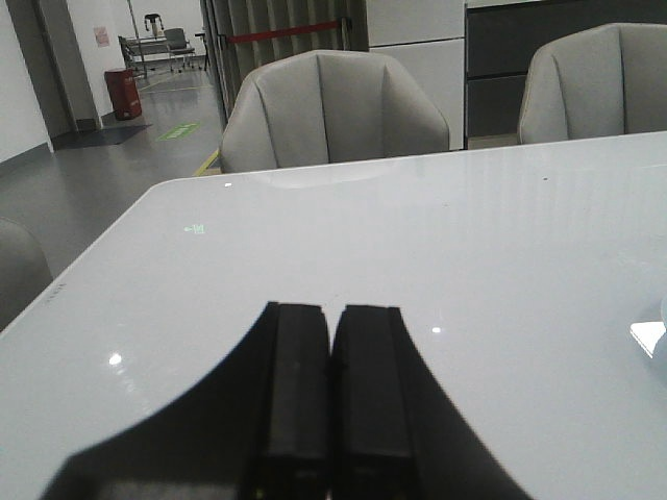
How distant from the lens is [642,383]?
348 millimetres

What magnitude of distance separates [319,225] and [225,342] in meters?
0.248

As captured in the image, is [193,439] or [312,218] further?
[312,218]

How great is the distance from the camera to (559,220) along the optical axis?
59.5cm

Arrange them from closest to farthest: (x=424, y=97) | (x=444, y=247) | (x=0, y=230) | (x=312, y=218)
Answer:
(x=444, y=247) < (x=312, y=218) < (x=0, y=230) < (x=424, y=97)

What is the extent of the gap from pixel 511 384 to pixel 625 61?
92.3 centimetres

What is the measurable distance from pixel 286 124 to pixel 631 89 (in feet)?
2.324

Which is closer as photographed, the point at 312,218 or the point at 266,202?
the point at 312,218

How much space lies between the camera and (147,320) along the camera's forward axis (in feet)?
1.614

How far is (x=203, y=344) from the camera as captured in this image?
44.4 cm

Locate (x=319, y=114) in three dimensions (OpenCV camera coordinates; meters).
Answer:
(-0.034, -0.256, 1.162)

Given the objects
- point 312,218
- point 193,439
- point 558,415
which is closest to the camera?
point 193,439

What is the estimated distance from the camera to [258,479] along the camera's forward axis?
70 mm

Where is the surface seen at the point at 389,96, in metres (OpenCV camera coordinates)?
(0.119, -0.283, 1.111)

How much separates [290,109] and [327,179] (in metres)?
0.378

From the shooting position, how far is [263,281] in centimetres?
53.6

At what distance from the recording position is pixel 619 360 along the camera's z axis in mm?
371

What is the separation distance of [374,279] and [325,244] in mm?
107

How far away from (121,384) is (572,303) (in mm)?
379

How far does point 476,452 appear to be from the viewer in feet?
0.239

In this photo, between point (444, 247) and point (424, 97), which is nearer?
point (444, 247)

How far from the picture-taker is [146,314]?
50.2cm

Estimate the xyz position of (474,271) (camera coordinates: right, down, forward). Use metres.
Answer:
(0.140, 0.044, 0.509)
